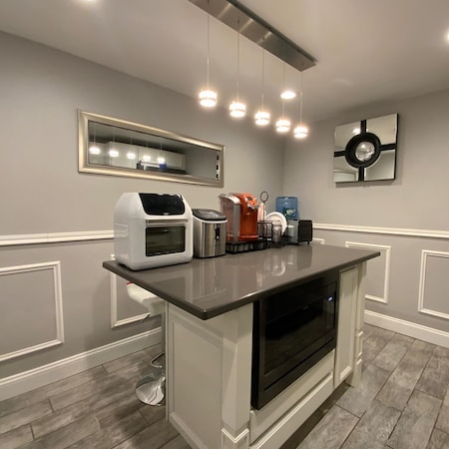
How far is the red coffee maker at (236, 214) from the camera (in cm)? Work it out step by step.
Edge pixels: (238, 192), (238, 242)
Real span: about 33.4 cm
Span in pixels = 242 - 192 = 50 px
Focal length: about 250 px
Depth = focal length * real span / span in pixels = 250 * 33.4 / 50 = 167.0 cm
